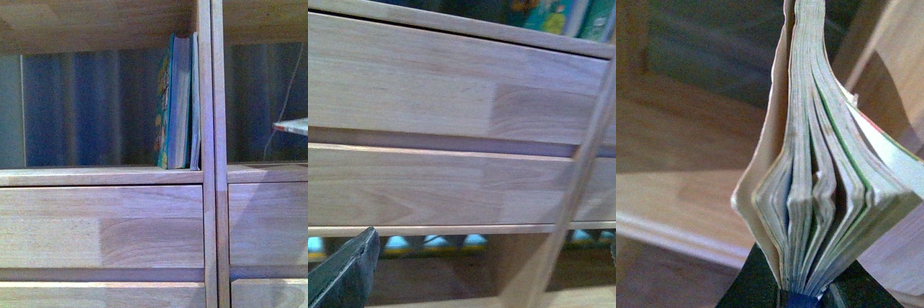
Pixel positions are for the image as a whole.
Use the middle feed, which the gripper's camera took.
From the end effector fingertips to the drawers located at x=416, y=95 it is thirty-one centimetres.
